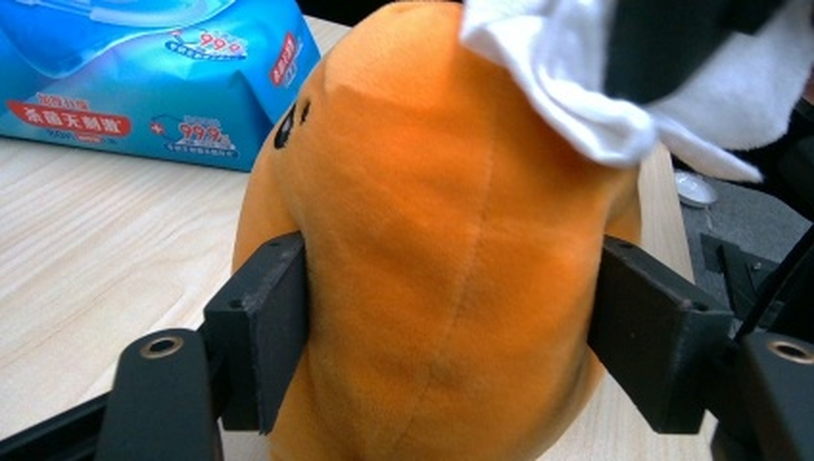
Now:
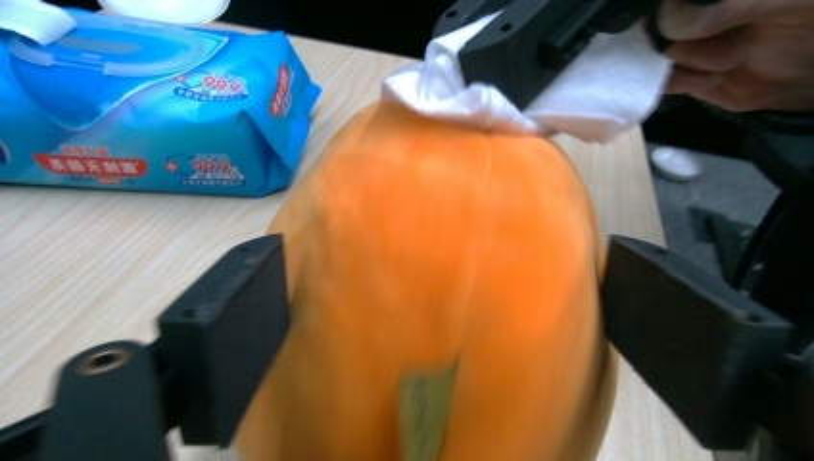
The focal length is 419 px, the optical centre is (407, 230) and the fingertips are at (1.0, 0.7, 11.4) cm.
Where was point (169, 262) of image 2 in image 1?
[142, 231]
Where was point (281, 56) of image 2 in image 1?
[289, 24]
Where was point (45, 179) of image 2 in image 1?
[19, 131]
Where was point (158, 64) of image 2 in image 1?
[152, 15]
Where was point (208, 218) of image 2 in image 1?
[192, 188]
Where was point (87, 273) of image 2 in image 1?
[49, 235]
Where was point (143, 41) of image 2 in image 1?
out of view
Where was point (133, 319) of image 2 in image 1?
[92, 289]
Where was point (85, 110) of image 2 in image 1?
[66, 56]
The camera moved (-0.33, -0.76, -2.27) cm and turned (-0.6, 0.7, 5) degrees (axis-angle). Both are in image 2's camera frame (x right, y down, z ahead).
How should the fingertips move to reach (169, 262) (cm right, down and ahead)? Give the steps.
Match in image 1: (142, 231)
Lens distortion: small
With the camera's turn undone = (142, 231) rotated by (0.6, -0.7, -5) degrees = (136, 250)
Parallax in x = 136 - 169 = -33 px
Pixels from centre = 136 - 407 = -271 px
Depth = (focal length · move right - pixels from centre · move ahead) / parallax = (419 · (-0.33) - (-271) · (-2.27)) / (-33) = (-138.27 - 615.17) / (-33) = -753.44 / (-33) = 22.8 cm
Right of the camera = (x - centre x) · depth / focal length = (169 - 407) · 22.8 / 419 = -13.0 cm
Down from the camera = (y - centre y) · depth / focal length = (262 - 230) · 22.8 / 419 = 1.7 cm
Offset = (right, down, depth) - fingertips = (-13.0, 1.7, 22.8) - (1.0, 0.7, 11.4) = (-14.0, 1.0, 11.4) cm
Is that point where the fingertips would close? no
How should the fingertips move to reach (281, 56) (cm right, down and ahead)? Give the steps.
Match in image 1: (289, 24)
Lens distortion: small
With the camera's turn undone = (289, 24) rotated by (0.6, -0.7, -5) degrees = (265, 29)
Parallax in y = 29 - 56 = -27 px
Pixels from centre = 29 - 230 = -201 px
Depth = (focal length · move down - pixels from centre · move ahead) / parallax = (419 · (-0.76) - (-201) · (-2.27)) / (-27) = (-318.44 - 456.27) / (-27) = -774.71 / (-27) = 28.7 cm
Right of the camera = (x - centre x) · depth / focal length = (281 - 407) · 28.7 / 419 = -8.6 cm
Down from the camera = (y - centre y) · depth / focal length = (56 - 230) · 28.7 / 419 = -11.9 cm
Offset = (right, down, depth) - fingertips = (-8.6, -11.9, 28.7) - (1.0, 0.7, 11.4) = (-9.6, -12.6, 17.3) cm
Is that point where the fingertips would close? no
